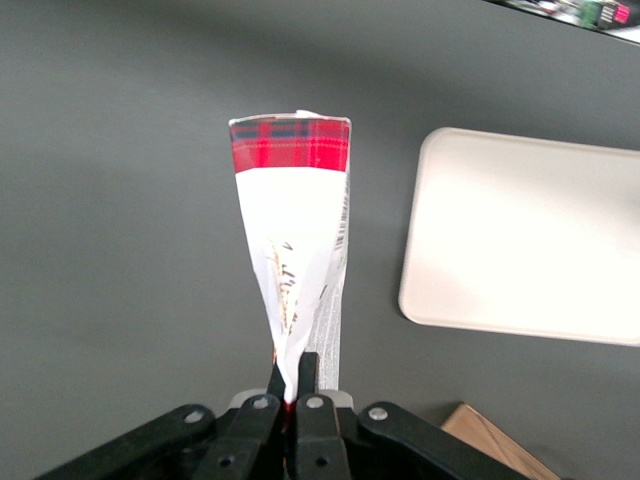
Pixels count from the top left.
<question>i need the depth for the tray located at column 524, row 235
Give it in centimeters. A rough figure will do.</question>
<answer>About 53 cm</answer>
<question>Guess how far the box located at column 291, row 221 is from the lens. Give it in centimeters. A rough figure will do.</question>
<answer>About 13 cm</answer>
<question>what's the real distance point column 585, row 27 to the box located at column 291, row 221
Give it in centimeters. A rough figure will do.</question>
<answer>About 56 cm</answer>
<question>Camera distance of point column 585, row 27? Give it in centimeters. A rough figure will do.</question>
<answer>About 49 cm</answer>
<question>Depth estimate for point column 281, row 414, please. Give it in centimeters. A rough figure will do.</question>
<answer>About 12 cm</answer>
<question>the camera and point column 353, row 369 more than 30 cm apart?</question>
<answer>Yes</answer>
